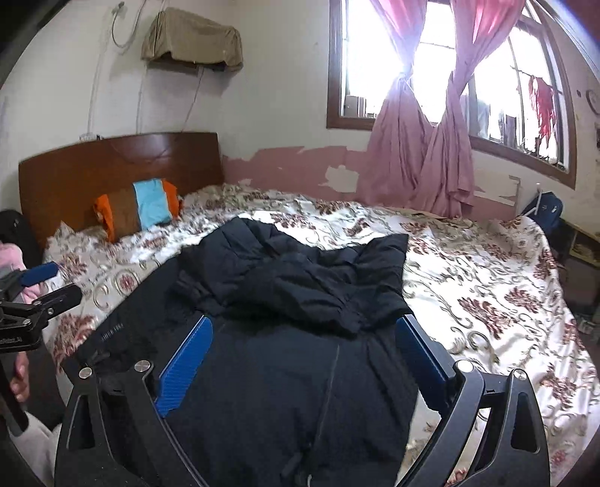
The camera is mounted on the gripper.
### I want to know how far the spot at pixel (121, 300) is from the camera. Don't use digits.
Thirty-seven centimetres.

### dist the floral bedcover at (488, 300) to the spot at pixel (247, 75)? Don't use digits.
One hundred ninety-five centimetres.

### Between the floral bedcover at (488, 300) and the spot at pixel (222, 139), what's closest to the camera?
The floral bedcover at (488, 300).

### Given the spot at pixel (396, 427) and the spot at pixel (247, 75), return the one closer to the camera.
The spot at pixel (396, 427).

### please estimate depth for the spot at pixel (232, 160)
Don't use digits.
One hundred sixty-four centimetres.

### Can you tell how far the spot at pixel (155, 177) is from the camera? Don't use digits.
One hundred fourteen centimetres.

